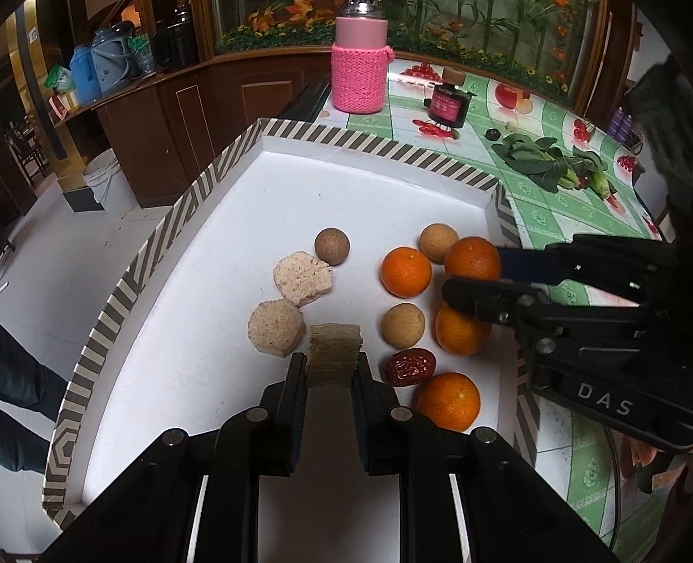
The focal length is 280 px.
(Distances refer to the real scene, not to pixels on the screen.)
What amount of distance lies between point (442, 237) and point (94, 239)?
6.017 ft

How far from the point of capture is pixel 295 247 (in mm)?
181

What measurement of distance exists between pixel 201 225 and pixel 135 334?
8.9 centimetres

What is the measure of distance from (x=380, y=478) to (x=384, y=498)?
0.43 inches

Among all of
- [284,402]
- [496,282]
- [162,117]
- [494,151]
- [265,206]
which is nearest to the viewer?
[284,402]

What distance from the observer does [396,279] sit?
15.7 centimetres

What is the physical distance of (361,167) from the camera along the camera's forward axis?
23.3 cm

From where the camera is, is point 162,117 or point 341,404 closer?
point 341,404

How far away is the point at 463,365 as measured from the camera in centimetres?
14.8

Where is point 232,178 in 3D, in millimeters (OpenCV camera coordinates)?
(-91, -84, 202)

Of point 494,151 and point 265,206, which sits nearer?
point 265,206

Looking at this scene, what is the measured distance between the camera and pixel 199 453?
0.063 m

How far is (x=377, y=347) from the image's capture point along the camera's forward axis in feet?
0.491

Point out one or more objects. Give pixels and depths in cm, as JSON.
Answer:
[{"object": "orange", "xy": [406, 271], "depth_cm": 15.6}]

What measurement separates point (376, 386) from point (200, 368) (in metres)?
0.094

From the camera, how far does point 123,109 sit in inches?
30.60

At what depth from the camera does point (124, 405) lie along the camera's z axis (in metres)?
0.106

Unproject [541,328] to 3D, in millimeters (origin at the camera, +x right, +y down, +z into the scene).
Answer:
(68, 16, 79)
